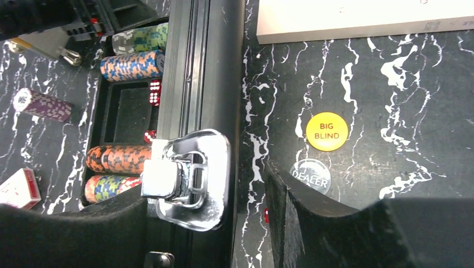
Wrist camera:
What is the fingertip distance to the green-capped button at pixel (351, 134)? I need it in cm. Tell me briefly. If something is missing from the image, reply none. none
The dealer button at pixel (311, 175) sideways from the fingers: how far? I need it in cm. Tell me briefly. If something is missing from the image, reply none. Approximately 9.8 cm to the right.
Is the silver latch at pixel (190, 178) right of the gripper or left of it? Tell me briefly. If something is missing from the image, reply none. The answer is left.
Where in the image can you see the yellow big-blind button? If something is missing from the image, reply none. (326, 132)
